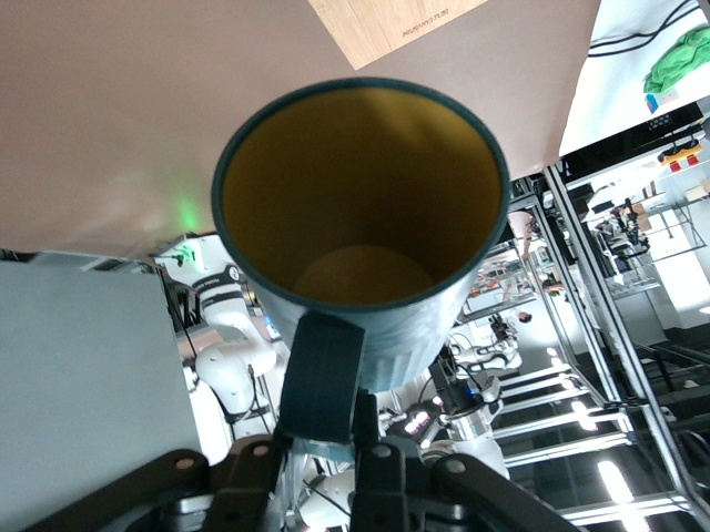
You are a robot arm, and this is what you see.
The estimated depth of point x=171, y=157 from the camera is 749 mm.
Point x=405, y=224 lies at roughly 181 mm from the camera.
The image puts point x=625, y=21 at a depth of 783 mm.
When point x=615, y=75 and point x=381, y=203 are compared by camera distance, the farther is point x=615, y=75.
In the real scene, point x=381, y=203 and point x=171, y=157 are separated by 686 mm, point to point.
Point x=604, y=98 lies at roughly 1107 mm from the camera.
